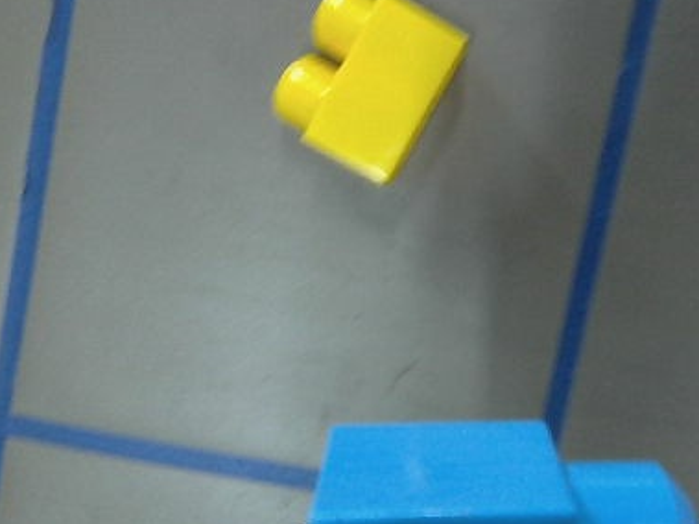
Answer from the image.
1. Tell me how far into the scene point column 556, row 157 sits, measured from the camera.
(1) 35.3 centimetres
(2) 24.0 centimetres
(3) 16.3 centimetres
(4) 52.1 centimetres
1
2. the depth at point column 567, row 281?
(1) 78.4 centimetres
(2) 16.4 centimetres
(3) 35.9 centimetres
3
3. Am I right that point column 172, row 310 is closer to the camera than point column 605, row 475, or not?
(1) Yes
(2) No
2
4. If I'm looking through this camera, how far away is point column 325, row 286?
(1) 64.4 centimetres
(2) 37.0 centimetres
2
